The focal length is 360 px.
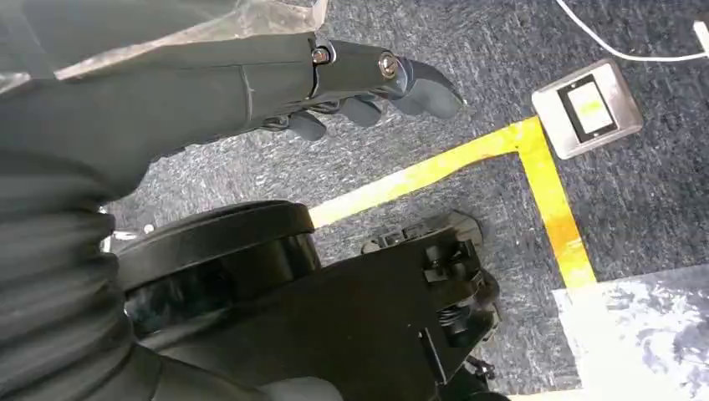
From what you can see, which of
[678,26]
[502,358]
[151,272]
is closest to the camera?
[151,272]

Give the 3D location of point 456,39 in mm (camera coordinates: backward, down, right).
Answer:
(-595, -273, 159)

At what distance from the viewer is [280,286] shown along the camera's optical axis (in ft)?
0.549

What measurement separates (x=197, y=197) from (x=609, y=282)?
0.866m

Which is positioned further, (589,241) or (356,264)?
(589,241)

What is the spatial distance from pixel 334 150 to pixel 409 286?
524mm

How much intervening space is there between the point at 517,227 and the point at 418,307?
0.424 metres

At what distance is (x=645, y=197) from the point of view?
1.653 feet

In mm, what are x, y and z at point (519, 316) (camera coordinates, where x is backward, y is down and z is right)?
(-589, 188, 262)

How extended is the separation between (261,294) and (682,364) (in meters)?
0.632

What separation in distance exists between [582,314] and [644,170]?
0.232 metres

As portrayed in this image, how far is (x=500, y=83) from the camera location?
0.572 metres

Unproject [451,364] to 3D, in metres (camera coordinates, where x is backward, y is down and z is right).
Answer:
(-0.219, 0.099, 0.056)

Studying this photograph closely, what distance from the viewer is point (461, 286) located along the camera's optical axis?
235 millimetres

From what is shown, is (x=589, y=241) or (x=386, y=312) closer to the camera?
(x=386, y=312)

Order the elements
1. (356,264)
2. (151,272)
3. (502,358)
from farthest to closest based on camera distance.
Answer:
(502,358) → (356,264) → (151,272)

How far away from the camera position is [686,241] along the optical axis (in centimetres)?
48.9

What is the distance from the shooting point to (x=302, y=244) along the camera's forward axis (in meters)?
0.192

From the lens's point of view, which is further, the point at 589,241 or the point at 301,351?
the point at 589,241

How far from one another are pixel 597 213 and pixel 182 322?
0.573 meters

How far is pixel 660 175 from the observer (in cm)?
49.5

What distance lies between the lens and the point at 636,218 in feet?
1.674

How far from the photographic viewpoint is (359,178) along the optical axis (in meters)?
0.695
